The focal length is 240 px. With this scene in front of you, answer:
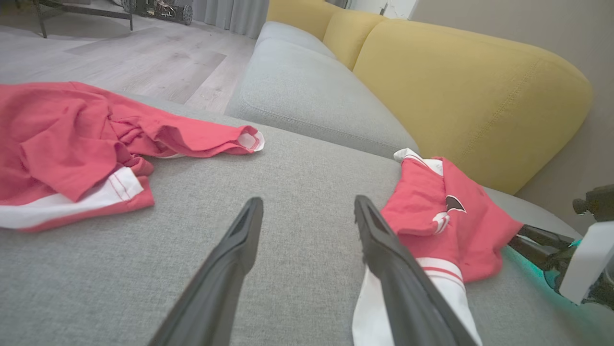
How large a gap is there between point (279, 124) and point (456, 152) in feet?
1.611

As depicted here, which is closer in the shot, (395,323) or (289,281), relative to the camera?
(395,323)

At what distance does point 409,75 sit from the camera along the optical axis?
0.898 m

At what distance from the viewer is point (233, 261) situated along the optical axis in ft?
0.246

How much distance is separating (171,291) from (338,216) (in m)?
0.164

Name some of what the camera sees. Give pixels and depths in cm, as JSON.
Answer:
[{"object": "yellow backrest", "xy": [480, 87], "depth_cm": 59.6}]

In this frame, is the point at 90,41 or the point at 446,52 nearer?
the point at 446,52

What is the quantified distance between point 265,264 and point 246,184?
9.5cm

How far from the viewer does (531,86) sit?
1.703 feet

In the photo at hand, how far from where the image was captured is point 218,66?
176.5 cm

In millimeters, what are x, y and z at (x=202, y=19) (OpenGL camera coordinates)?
(-1352, 2125, -2955)

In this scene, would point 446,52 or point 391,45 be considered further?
point 391,45

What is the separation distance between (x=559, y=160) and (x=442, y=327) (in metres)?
0.924

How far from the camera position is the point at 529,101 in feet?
1.735

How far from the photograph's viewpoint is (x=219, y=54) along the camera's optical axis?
6.649 ft

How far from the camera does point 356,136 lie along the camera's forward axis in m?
0.605

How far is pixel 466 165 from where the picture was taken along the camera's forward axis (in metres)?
0.640

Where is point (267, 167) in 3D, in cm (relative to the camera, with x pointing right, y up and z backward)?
(-4.8, 1.9, -28.6)
